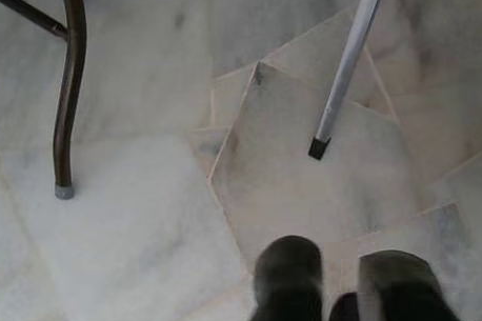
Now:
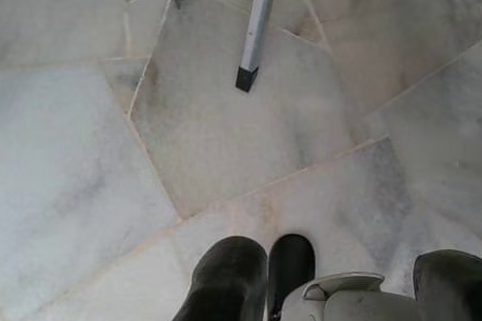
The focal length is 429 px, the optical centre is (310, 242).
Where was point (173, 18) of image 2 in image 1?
[253, 93]
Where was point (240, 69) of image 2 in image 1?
[314, 139]
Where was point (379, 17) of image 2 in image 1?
[445, 90]
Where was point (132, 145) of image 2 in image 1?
[211, 207]
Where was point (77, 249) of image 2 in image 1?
[155, 303]
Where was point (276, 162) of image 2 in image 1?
[344, 226]
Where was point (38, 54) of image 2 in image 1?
[134, 125]
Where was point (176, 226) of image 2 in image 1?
[248, 284]
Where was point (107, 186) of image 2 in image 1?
[187, 245]
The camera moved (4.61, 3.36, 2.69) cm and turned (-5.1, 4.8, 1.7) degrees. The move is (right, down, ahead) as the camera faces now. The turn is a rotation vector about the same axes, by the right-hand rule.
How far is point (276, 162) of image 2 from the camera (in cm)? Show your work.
Same point in image 1: (344, 226)
Lens distortion: small
Without the rotation = (344, 226) rotated by (5.1, -4.8, -1.7) degrees = (307, 187)
Shift in x = 307 - 276 = 31 px
Pixels from centre = 307 - 310 = -3 px
Depth = (focal length × move right - pixels from centre × move ahead) / shift = (429 × 4.61 - (-3) × 2.69) / 31 = (1977.69 - (-8.07)) / 31 = 1985.76 / 31 = 64.1 cm
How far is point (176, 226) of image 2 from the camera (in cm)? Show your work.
Same point in image 1: (248, 284)
Lens distortion: small
Without the rotation = (248, 284) rotated by (5.1, -4.8, -1.7) degrees = (212, 248)
Shift in x = 212 - 176 = 36 px
Pixels from centre = 212 - 310 = -98 px
Depth = (focal length × move right - pixels from centre × move ahead) / shift = (429 × 4.61 - (-98) × 2.69) / 36 = (1977.69 - (-263.62)) / 36 = 2241.31 / 36 = 62.3 cm
